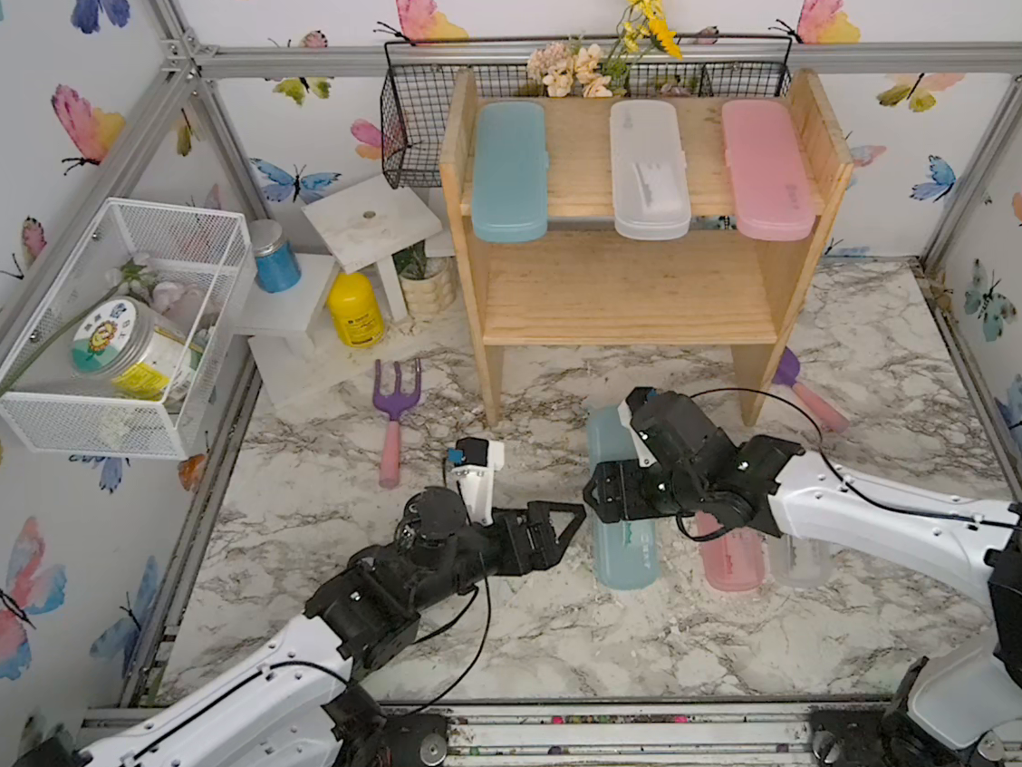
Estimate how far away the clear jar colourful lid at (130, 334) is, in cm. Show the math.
Real span ≈ 7.0 cm
Opposite edges: (128, 369), (131, 299)
Apparent span = sqrt((131 - 128)^2 + (369 - 299)^2) = 70 px
Focal length ≈ 680 px
Distance from the camera = focal length * real span / apparent span = 680 * 7.0 / 70 = 68.0 cm
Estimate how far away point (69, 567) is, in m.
0.756
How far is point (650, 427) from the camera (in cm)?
66.6
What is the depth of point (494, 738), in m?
0.767
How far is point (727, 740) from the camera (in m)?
0.767
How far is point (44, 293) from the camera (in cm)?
65.3
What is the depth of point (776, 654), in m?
0.826
